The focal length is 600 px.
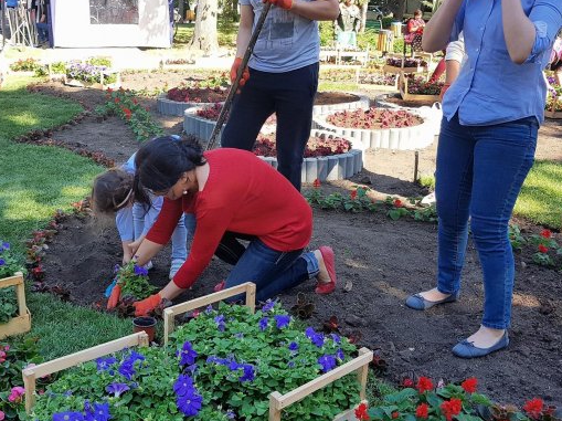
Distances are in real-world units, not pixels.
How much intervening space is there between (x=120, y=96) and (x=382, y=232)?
250 inches

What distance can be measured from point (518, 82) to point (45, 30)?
63.8ft

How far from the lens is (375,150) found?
756 cm

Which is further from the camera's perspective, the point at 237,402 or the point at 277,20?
the point at 277,20

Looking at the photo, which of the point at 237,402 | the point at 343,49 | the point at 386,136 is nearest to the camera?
the point at 237,402

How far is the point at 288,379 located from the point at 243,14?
2548mm

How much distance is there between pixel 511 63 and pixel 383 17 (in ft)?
123

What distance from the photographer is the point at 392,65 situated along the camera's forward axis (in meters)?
12.4

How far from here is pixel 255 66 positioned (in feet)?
12.4

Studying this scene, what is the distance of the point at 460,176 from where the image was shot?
299 cm

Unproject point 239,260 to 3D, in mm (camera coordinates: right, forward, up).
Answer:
(-242, 3488, -284)

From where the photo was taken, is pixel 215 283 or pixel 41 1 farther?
pixel 41 1

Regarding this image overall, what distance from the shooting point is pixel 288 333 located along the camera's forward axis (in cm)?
262

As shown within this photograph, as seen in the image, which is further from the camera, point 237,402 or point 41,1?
point 41,1

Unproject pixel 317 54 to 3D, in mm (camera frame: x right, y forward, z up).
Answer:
(230, 3779, 984)

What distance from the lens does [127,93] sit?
10.4 metres

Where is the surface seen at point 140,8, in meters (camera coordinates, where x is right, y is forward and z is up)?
(-4.26, 17.98, 6.14)

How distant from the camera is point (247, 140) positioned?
3962 millimetres

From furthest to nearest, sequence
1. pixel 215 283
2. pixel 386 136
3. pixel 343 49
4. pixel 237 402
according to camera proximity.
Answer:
pixel 343 49 > pixel 386 136 > pixel 215 283 > pixel 237 402

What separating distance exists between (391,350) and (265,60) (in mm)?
1888

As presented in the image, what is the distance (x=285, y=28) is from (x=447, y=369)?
7.10ft

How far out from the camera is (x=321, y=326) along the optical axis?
3233 millimetres

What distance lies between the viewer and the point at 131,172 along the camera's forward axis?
10.9 feet
